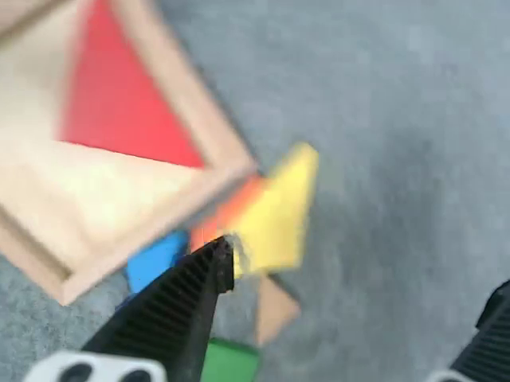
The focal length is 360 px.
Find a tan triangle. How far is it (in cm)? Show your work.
Position in the image: (275, 311)
Endpoints: (257, 310), (299, 313)
Apparent size = √((299 - 257)² + (313 - 310)²) = 42 px
Real size ≈ 2.6 cm
Depth = focal length × real size / apparent size = 360 × 2.6 / 42 = 22.3 cm
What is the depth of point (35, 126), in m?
0.171
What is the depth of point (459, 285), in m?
0.242
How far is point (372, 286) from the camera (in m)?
0.229
